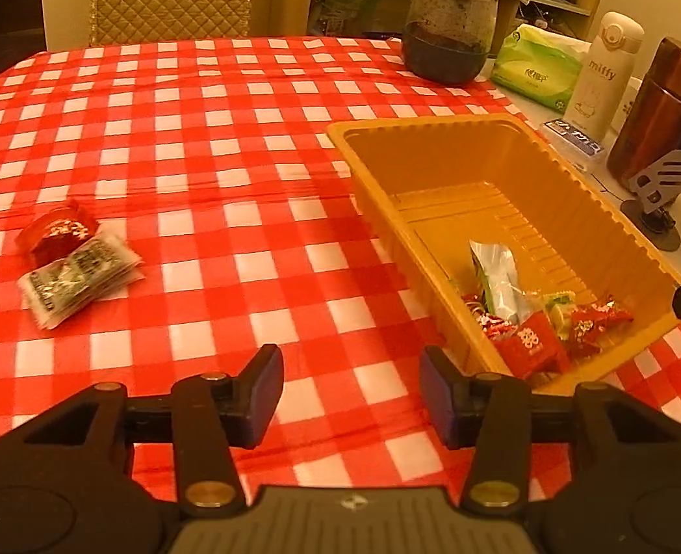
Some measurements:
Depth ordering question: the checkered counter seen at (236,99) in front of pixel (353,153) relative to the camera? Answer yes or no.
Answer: no
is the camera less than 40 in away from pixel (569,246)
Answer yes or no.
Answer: yes
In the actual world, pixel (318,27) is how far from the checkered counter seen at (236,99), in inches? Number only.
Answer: 34.0
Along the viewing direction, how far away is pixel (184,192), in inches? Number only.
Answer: 15.5
